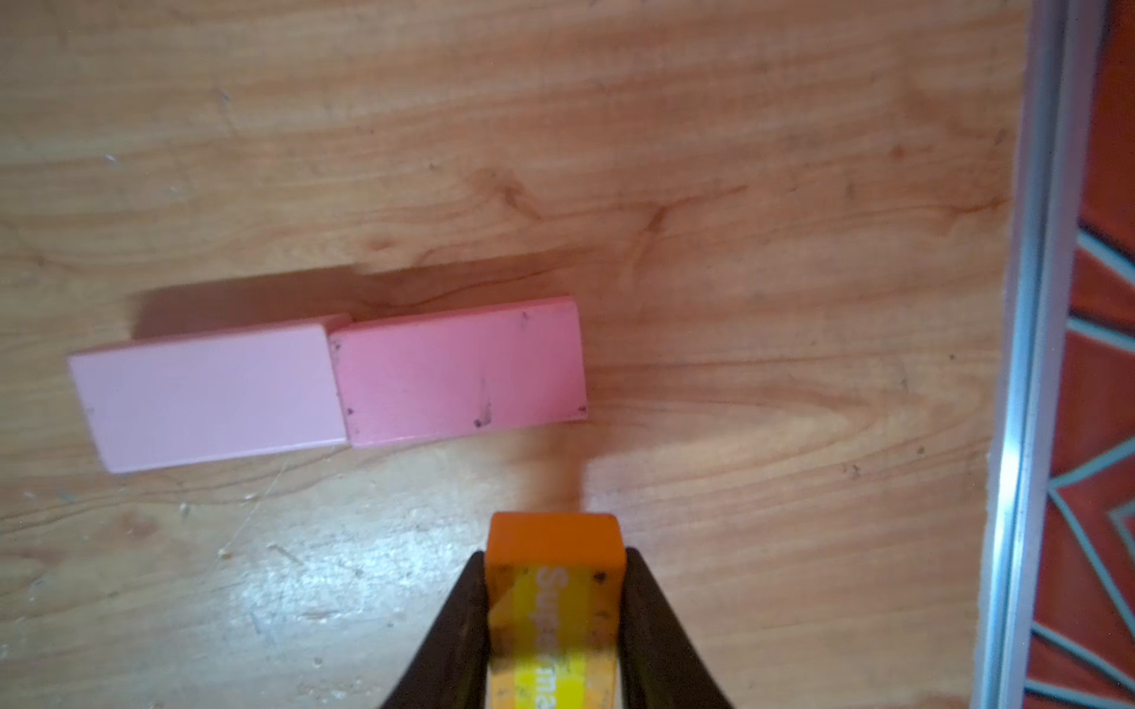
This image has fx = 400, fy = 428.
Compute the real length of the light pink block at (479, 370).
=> 2.4 inches.
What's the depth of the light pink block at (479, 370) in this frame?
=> 3.9 inches.
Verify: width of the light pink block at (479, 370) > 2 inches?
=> No.
